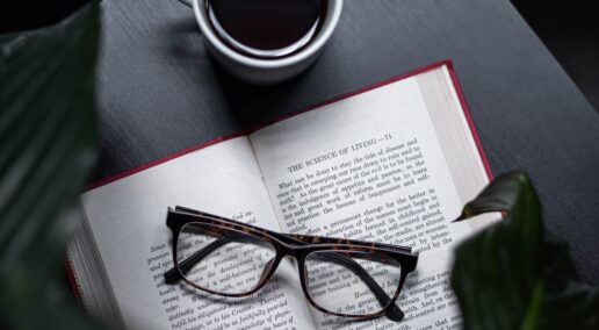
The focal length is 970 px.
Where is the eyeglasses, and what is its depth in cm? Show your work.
Location: (262, 253)
Edge pixels: (174, 244), (402, 284)
Size in the image = √((402 − 174)² + (284 − 244)²) = 231 px
Physical size ≈ 13.2 cm
Distance from the camera = focal length × physical size ÷ size in the image = 970 × 13.2 ÷ 231 = 55.4 cm
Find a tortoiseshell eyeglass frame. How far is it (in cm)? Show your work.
Location: (297, 252)
Edge pixels: (172, 231), (406, 275)
Size in the image = √((406 − 172)² + (275 − 231)²) = 238 px
Physical size ≈ 13.4 cm
Distance from the camera = focal length × physical size ÷ size in the image = 970 × 13.4 ÷ 238 = 54.6 cm
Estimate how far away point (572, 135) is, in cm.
56.7
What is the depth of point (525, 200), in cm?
39.9
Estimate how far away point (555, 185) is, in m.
0.57
